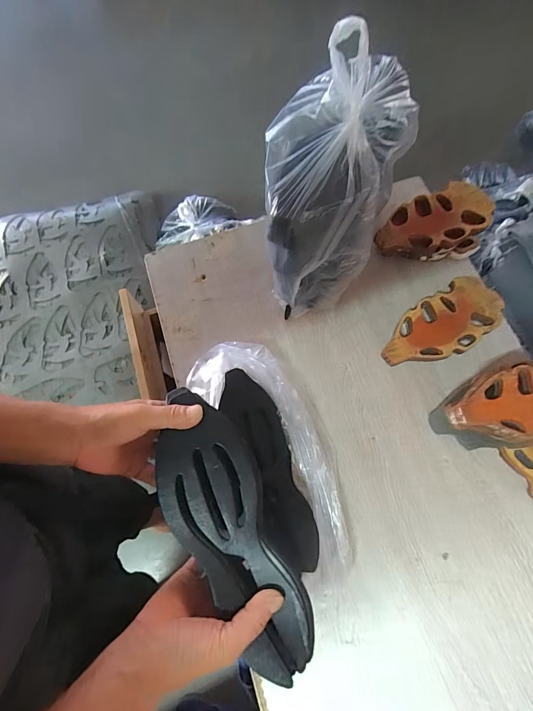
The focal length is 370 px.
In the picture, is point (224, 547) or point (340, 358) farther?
point (340, 358)

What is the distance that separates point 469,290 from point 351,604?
53.0cm

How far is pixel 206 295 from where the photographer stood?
0.68 meters

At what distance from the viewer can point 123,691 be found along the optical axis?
296 mm

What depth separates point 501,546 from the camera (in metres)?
0.53

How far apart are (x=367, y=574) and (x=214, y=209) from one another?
47.55 inches

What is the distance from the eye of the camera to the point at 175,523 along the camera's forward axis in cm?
37.3

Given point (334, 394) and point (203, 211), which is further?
point (203, 211)

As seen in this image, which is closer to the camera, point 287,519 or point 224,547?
point 224,547

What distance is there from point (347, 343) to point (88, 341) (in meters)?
0.92

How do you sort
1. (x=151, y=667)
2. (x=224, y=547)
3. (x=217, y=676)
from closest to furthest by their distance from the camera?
(x=151, y=667) → (x=224, y=547) → (x=217, y=676)

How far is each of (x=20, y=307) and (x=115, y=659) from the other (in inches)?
49.92

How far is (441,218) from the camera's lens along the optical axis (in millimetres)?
635

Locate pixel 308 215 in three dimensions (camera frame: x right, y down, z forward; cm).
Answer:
(4.9, -16.4, 43.1)

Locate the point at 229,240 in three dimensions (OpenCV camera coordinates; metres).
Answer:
(-0.072, -0.222, 0.711)

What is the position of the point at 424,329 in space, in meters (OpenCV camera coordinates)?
(0.268, -0.044, 0.625)

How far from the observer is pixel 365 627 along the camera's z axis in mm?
510

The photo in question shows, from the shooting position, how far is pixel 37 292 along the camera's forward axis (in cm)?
127.0

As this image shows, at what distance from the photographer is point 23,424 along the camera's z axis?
1.152 feet

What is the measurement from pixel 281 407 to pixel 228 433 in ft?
0.53

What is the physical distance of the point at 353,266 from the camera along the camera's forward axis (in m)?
0.56

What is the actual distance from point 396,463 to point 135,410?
1.334 feet

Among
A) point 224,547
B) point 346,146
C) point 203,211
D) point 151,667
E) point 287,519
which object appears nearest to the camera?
point 151,667
